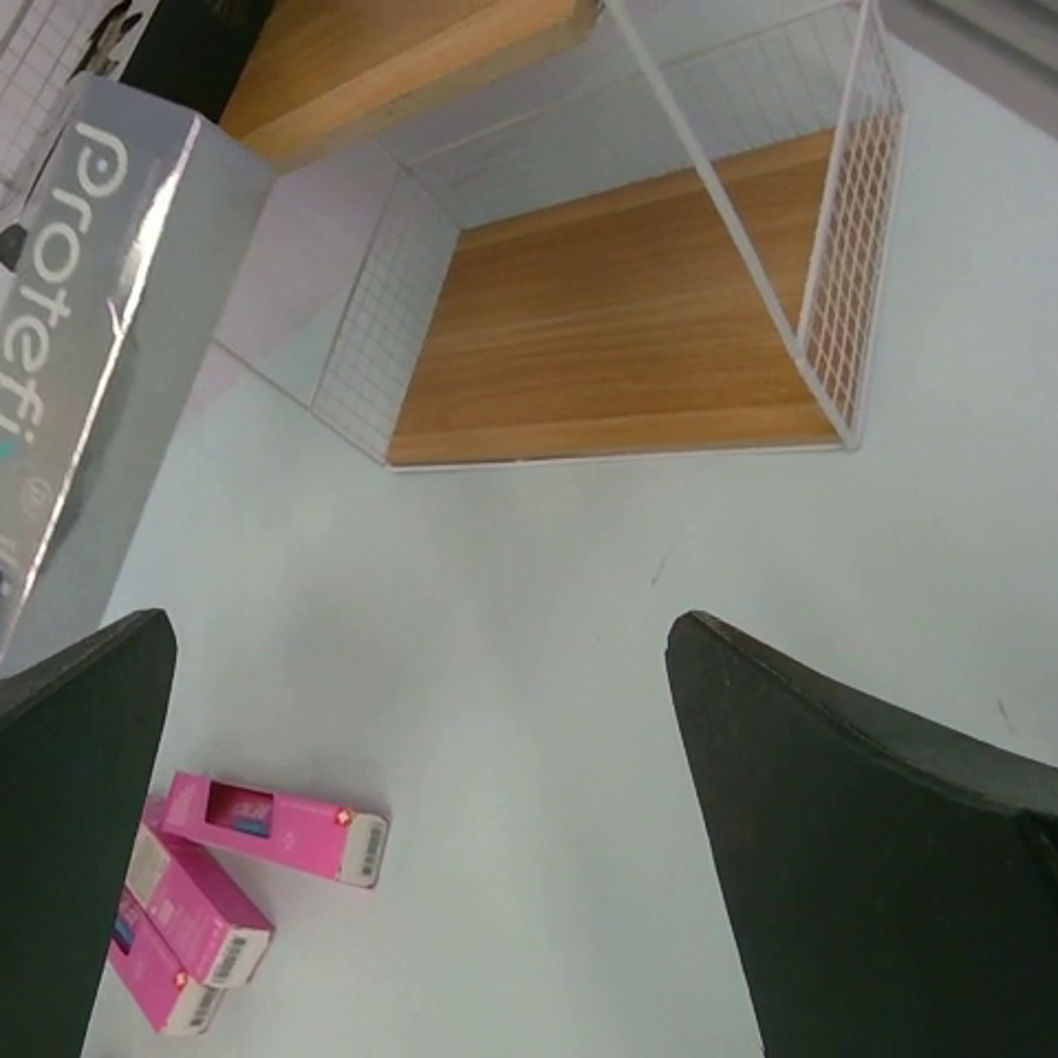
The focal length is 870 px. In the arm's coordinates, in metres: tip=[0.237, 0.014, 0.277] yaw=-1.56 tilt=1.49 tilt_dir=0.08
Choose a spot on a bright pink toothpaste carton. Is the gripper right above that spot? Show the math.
Bright pink toothpaste carton: at (177, 1003)
Where the gripper would land: (862, 872)
Gap right in the picture ≈ -0.356 m
Gap up in the picture ≈ -0.028 m
Picture right, in the arm's axes = (cos(yaw), sin(yaw)) = (cos(-1.56), sin(-1.56)) = (0.011, -1.000)
Picture up, in the arm's axes = (-sin(yaw), cos(yaw)) = (1.000, 0.011)
Move = gap right · picture right + gap up · picture up = -0.356 · (0.011, -1.000) + (-0.028) · (1.000, 0.011) = (-0.032, 0.356) m
Target = tip + move = (0.237, 0.014) + (-0.032, 0.356) = (0.205, 0.370) m
Length of the move = √((-0.032)² + 0.356²) = 0.357 m
Lined up (within 0.02 m)? 0.357 ≥ 0.02, so no
